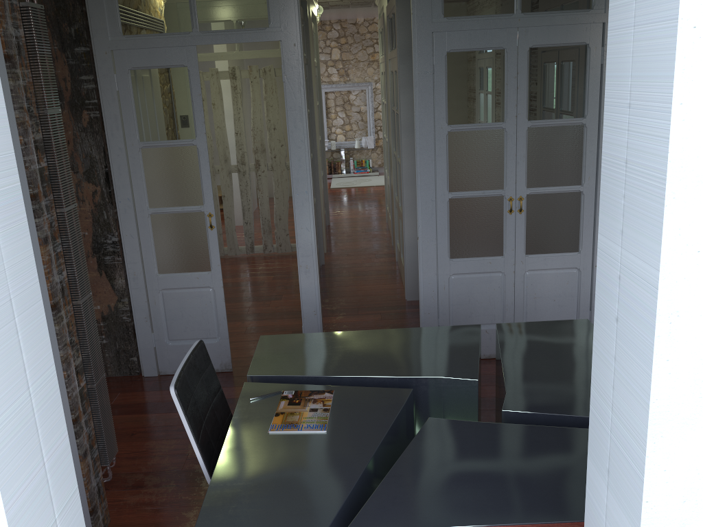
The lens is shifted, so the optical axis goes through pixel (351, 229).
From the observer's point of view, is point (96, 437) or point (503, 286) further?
point (503, 286)

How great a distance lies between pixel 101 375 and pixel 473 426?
165cm

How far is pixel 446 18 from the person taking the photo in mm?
3661

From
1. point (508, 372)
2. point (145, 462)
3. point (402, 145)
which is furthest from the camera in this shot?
point (402, 145)

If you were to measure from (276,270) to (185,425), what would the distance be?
14.0 feet

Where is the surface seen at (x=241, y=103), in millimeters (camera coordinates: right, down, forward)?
(-1193, -1361, 6584)

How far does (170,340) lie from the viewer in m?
4.19

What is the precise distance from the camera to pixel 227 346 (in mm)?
4182

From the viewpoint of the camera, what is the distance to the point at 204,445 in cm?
225

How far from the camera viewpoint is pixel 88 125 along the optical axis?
383cm

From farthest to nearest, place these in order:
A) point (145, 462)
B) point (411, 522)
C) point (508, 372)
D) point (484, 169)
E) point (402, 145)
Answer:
point (402, 145), point (484, 169), point (145, 462), point (508, 372), point (411, 522)

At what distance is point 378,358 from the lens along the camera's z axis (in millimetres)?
2854

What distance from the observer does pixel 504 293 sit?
13.4ft

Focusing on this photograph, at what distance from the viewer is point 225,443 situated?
2.25 meters

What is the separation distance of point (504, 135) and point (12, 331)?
335 centimetres

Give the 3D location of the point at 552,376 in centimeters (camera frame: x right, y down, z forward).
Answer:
(86, 63, 260)

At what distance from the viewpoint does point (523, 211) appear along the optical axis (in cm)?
395

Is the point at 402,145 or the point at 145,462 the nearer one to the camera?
the point at 145,462

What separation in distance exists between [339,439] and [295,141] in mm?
2097

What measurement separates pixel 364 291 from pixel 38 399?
15.4ft

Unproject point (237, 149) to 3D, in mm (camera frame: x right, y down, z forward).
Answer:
(-1261, -878, 6705)

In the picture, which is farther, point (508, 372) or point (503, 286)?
point (503, 286)

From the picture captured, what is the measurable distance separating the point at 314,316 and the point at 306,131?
1244mm
